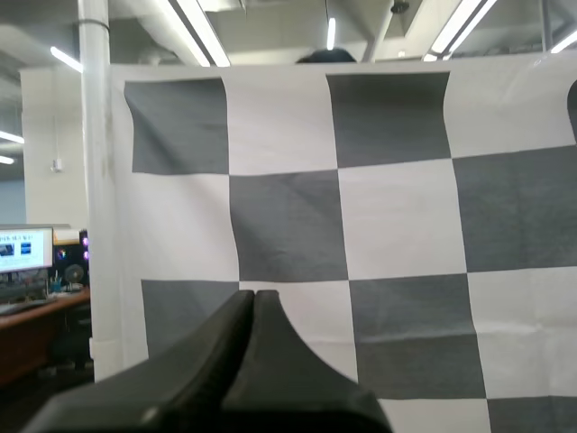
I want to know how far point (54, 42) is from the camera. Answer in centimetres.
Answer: That's 363.4 centimetres.
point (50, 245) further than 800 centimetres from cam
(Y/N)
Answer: N.
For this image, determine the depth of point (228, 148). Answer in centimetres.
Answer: Approximately 52.8 centimetres.
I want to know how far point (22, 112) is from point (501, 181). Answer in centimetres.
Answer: About 545.5 centimetres apart.
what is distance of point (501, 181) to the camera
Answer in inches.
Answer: 18.4 inches.
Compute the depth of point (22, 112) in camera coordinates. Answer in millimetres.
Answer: 4311 millimetres, roughly.
